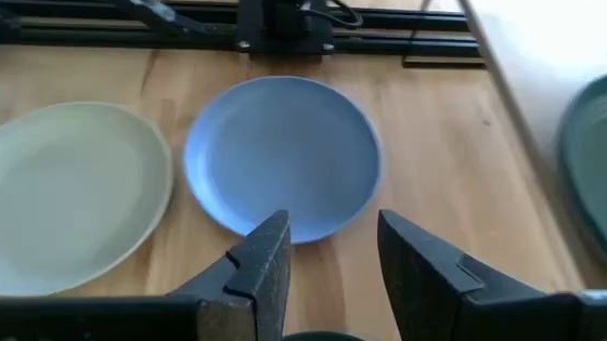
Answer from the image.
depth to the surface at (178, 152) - 38.0 centimeters
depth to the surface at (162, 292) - 30.8 centimeters
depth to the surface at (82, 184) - 34.8 centimeters
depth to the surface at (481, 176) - 40.0 centimeters
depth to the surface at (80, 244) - 31.9 centimeters
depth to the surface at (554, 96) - 26.4 centimeters
